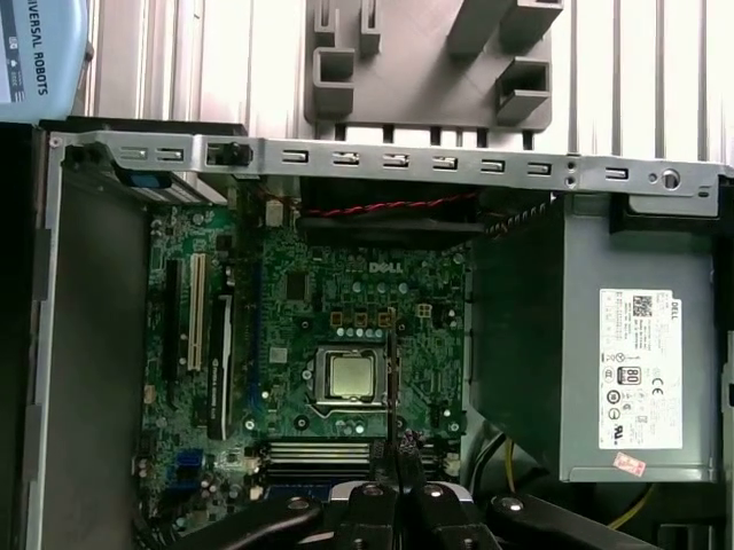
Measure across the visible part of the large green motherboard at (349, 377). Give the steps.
True size ≈ 24.2 cm
Opposite edges: (146, 365), (461, 384)
Apparent size = √((461 - 146)² + (384 - 365)²) = 316 px
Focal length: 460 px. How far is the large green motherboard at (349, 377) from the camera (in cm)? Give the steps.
Depth = focal length · true size / apparent size = 460 · 24.2 / 316 = 35.2 cm
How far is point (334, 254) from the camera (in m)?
0.355
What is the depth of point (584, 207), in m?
0.220
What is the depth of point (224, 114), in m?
0.367
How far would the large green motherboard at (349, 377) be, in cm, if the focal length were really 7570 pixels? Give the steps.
Depth = focal length · true size / apparent size = 7570 · 24.2 / 316 = 579.7 cm
